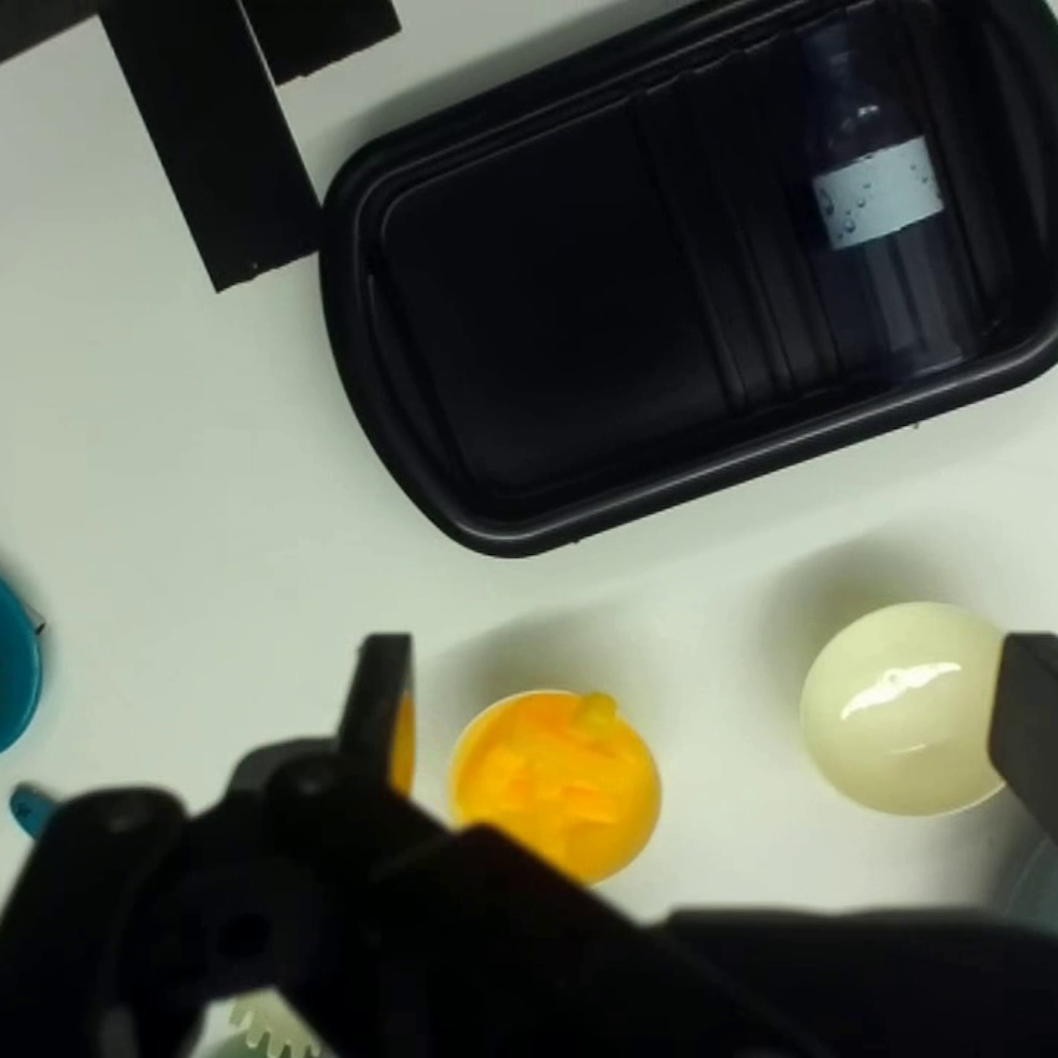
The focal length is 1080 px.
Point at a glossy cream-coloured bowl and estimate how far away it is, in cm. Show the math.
Location: (904, 709)
Edges: (902, 603), (902, 816)
Size in the image = 816 - 603 = 213 px
Physical size ≈ 8.0 cm
Depth = focal length · physical size / size in the image = 1080 · 8.0 / 213 = 40.6 cm
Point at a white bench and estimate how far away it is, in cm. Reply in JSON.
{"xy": [134, 440], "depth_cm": 42.3}
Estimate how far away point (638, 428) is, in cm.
40.3
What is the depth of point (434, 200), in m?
0.39
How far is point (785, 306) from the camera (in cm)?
38.6
